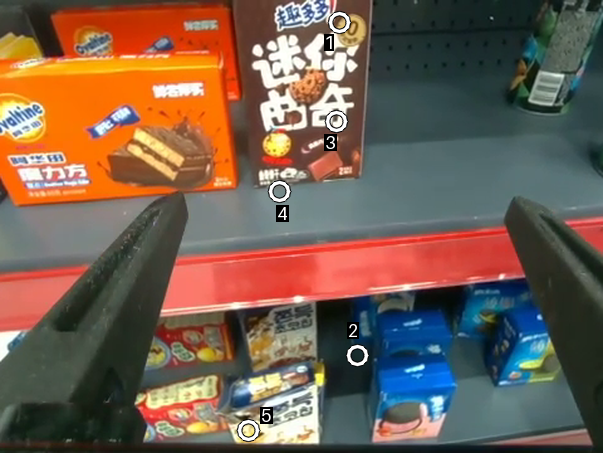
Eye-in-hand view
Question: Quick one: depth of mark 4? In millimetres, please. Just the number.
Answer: 337

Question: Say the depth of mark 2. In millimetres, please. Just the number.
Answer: 671

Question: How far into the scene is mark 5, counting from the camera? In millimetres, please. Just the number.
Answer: 490

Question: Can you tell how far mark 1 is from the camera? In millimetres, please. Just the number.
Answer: 273

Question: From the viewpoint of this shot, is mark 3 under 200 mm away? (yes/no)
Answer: no

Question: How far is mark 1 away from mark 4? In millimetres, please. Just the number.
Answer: 130

